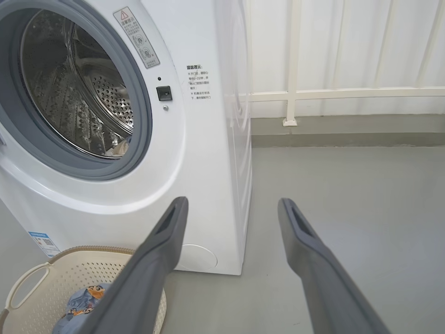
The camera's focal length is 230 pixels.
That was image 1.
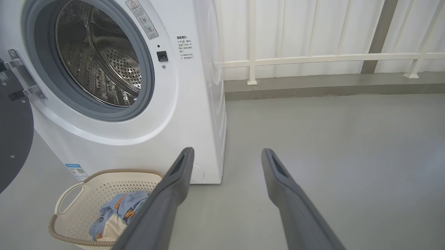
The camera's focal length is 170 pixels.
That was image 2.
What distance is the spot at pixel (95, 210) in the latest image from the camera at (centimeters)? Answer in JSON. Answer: {"estimate_cm": 53.6}
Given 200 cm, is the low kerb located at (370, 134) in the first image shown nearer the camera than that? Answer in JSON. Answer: {"estimate": true}
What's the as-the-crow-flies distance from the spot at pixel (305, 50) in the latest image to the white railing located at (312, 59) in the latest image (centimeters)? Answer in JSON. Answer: {"estimate_cm": 7.8}
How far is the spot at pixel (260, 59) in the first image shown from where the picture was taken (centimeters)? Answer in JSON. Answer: {"estimate_cm": 108.9}
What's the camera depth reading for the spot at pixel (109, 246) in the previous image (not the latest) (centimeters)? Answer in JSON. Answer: {"estimate_cm": 56.7}
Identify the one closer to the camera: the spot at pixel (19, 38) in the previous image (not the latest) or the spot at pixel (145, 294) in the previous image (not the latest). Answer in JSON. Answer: {"estimate": "spot at pixel (145, 294) in the previous image (not the latest)"}
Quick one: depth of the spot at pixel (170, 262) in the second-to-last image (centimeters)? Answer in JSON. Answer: {"estimate_cm": 8.0}
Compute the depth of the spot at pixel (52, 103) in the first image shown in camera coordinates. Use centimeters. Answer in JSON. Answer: {"estimate_cm": 50.3}
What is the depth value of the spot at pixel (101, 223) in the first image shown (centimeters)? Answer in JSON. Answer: {"estimate_cm": 52.3}
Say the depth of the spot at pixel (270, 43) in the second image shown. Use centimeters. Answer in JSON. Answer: {"estimate_cm": 114.2}
